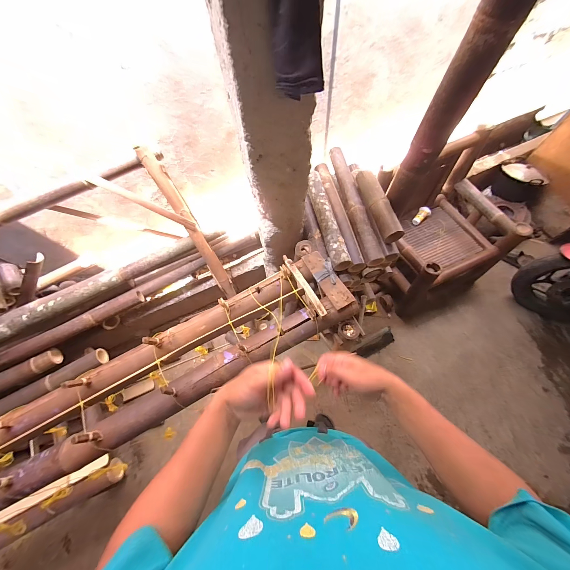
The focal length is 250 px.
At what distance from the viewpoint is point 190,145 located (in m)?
1.21

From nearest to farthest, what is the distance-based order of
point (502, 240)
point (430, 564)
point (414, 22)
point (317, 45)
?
point (430, 564) → point (317, 45) → point (414, 22) → point (502, 240)

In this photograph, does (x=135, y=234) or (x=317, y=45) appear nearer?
(x=317, y=45)

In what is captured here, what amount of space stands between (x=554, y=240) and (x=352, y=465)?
2.35 m

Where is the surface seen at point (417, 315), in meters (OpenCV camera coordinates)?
(0.838, 0.194, 1.560)

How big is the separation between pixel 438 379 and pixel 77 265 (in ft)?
7.36

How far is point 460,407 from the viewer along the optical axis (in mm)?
1413

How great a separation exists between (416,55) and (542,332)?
184.2 centimetres

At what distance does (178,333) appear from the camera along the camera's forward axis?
0.64m

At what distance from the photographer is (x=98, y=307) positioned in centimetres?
115.3

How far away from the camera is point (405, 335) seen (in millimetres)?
1552

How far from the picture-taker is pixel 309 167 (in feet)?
2.37

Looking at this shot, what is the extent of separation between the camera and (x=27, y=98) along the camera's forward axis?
0.88 metres

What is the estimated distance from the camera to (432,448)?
0.39 metres

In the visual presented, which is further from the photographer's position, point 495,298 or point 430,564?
point 495,298

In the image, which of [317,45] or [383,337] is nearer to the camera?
[317,45]

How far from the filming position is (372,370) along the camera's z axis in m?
0.43

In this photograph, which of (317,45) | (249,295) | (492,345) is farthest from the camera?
(492,345)

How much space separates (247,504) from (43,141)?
138.6 cm

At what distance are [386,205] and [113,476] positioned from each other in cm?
150.8

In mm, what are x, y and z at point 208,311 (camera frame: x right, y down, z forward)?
(-207, 72, 661)

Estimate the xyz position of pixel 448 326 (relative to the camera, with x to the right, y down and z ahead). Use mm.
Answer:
(1068, 270, 1613)

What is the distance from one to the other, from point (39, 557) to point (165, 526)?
67.42 inches
